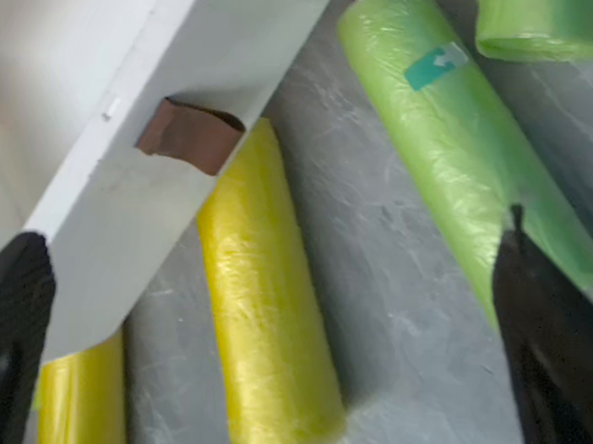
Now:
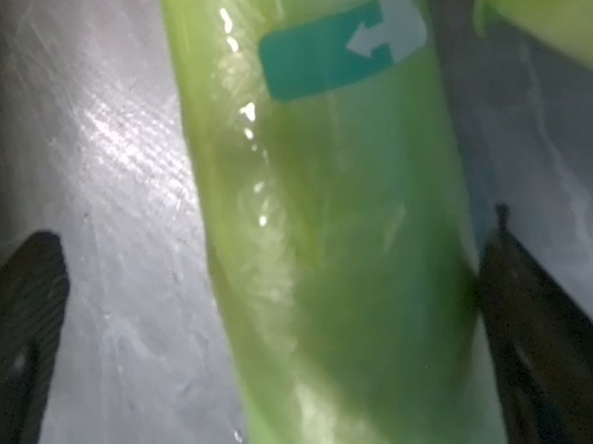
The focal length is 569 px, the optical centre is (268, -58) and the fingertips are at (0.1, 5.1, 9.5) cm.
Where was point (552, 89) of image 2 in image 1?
[554, 85]
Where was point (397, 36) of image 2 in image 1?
[454, 58]
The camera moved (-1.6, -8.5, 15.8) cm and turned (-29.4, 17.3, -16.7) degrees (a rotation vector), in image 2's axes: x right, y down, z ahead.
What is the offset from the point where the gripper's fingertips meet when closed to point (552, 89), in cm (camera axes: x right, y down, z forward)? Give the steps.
Match in image 1: (554, 85)
Lens distortion: small
Without the rotation = (554, 85) rotated by (29.4, -17.3, 16.7) degrees = (352, -166)
Disparity in y = -166 − 89 = -255 px
Pixels from centre = -166 − (-58) = -108 px
Depth = (focal length × move down − pixels from centre × move ahead) ÷ disparity = (569 × (-8.5) − (-108) × 15.8) ÷ (-255) = (-4836.5 − (-1706.4)) ÷ (-255) = -3130.1 ÷ (-255) = 12.3 cm
Right of the camera ≈ 6.2 cm
Down from the camera ≈ 3.0 cm
Offset = (right, down, depth) − fingertips = (6.2, 3.0, 12.3) − (0.1, 5.1, 9.5) = (6.1, -2.1, 2.8) cm
Between the fingers? no
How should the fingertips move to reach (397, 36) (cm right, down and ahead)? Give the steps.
Match in image 1: (454, 58)
Lens distortion: small
Without the rotation = (454, 58) rotated by (29.4, -17.3, 16.7) degrees = (279, -215)
Disparity in y = -215 − 36 = -251 px
Pixels from centre = -215 − (-58) = -157 px
Depth = (focal length × move down − pixels from centre × move ahead) ÷ disparity = (569 × (-8.5) − (-157) × 15.8) ÷ (-251) = (-4836.5 − (-2480.6)) ÷ (-251) = -2355.9 ÷ (-251) = 9.4 cm
Right of the camera = (x − centre x) × depth ÷ focal length = (397 − 268) × 9.4 ÷ 569 = 2.1 cm
Down from the camera = (y − centre y) × depth ÷ focal length = (36 − (-58)) × 9.4 ÷ 569 = 1.6 cm
Offset = (right, down, depth) − fingertips = (2.1, 1.6, 9.4) − (0.1, 5.1, 9.5) = (2.0, -3.5, -0.1) cm
Between the fingers? no
